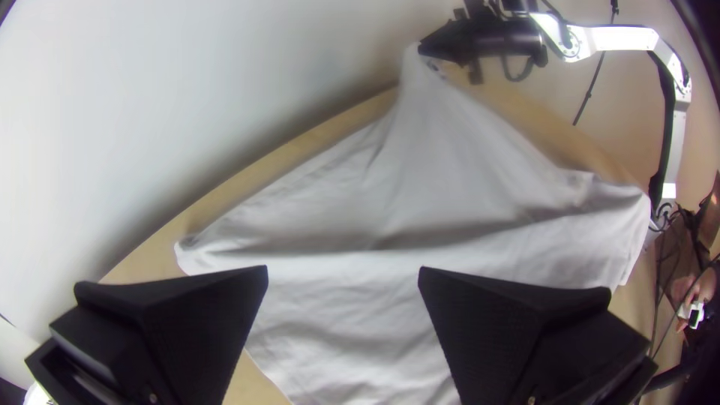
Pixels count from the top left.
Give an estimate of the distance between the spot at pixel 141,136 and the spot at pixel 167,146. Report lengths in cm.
Around 6.6 cm, point to point.

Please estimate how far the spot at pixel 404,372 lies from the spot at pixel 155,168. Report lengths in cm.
~55.5 cm

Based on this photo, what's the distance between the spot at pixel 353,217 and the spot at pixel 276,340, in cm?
Around 16.8 cm, point to point.

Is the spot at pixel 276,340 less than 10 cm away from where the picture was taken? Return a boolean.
false

